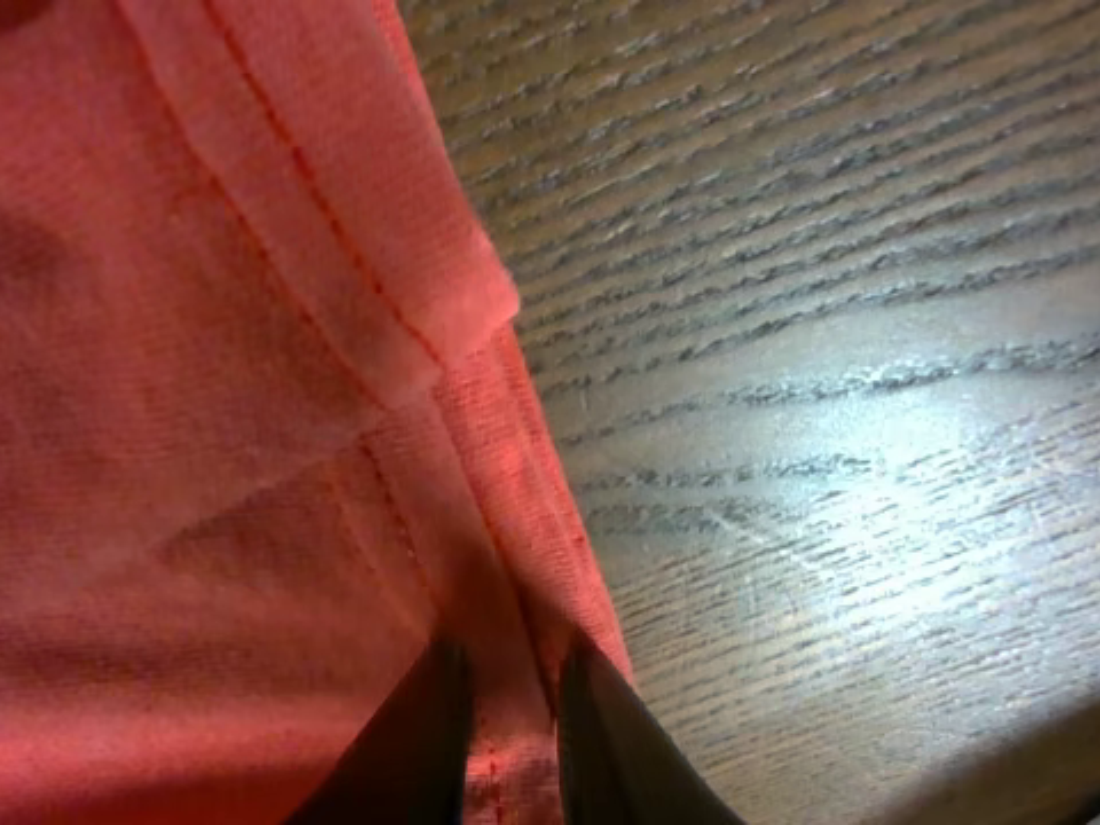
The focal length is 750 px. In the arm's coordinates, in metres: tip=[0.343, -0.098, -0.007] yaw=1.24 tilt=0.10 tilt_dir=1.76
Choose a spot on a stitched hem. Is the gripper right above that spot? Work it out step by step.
Stitched hem: at (475, 461)
Where the gripper would land: (509, 682)
Error right in the picture ≈ -0.003 m
Error up in the picture ≈ 0.032 m
Picture right, in the arm's axes = (cos(yaw), sin(yaw)) = (cos(1.24), sin(1.24)) = (0.325, 0.946)
Picture up, in the arm's axes = (-sin(yaw), cos(yaw)) = (-0.946, 0.325)
Move = error right × picture right + error up × picture up = -0.003 × (0.325, 0.946) + 0.032 × (-0.946, 0.325) = (-0.031, 0.008) m
New position = tip + move = (0.343, -0.098) + (-0.031, 0.008) = (0.312, -0.090) m
Distance to move = √((-0.031)² + 0.008²) = 0.032 m
Lined up (within 0.02 m)? 0.032 ≥ 0.02, so no
